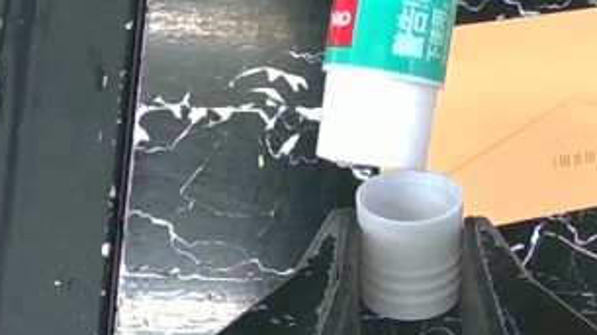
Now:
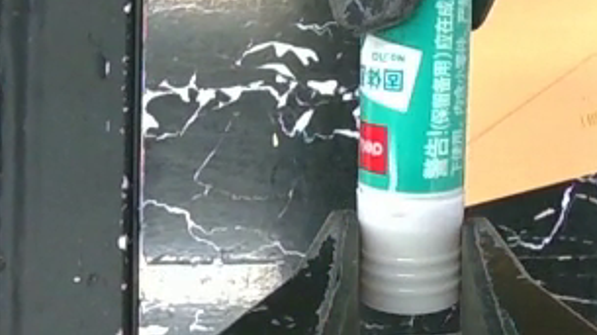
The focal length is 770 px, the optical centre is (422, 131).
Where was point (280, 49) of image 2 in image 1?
[272, 75]
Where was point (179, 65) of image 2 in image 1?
[174, 83]
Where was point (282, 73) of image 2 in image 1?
[272, 97]
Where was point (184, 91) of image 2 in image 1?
[177, 107]
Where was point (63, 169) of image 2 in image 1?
[53, 175]
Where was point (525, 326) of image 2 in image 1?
on the gripper
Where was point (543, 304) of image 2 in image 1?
on the gripper
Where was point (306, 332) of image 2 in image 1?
on the gripper
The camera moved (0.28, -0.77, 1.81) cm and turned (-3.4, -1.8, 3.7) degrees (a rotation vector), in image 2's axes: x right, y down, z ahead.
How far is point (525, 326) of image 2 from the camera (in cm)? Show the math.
Same point in image 1: it moves with the camera, so can't triangulate
Depth by eye: about 9.1 cm
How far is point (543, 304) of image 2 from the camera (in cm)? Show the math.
Same point in image 1: it moves with the camera, so can't triangulate
Depth by eye: about 9.9 cm
